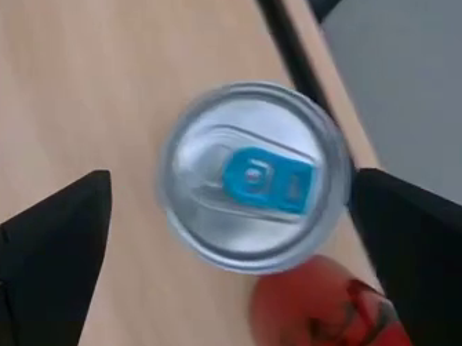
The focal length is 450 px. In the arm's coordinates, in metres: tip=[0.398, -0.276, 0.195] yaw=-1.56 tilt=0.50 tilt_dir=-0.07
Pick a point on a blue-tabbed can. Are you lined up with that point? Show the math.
Blue-tabbed can: pixel (257, 178)
Spot straight below the gripper: (234, 184)
Offset right in the image ≈ 0.007 m
Offset up in the image ≈ 0.001 m
Image right, in the arm's axes = (cos(yaw), sin(yaw)) = (cos(-1.56), sin(-1.56)) = (0.011, -1.000)
Image up, in the arm's axes = (-sin(yaw), cos(yaw)) = (1.000, 0.011)
Move = offset right * image right + offset up * image up = 0.007 * (0.011, -1.000) + 0.001 * (1.000, 0.011) = (0.001, -0.007) m
Goal = tip + move = (0.398, -0.276) + (0.001, -0.007) = (0.399, -0.283) m
Distance to move = sqrt(0.001^2 + (-0.007)^2) = 0.007 m
Lined up (within 0.02 m)? 0.007 < 0.02, so yes
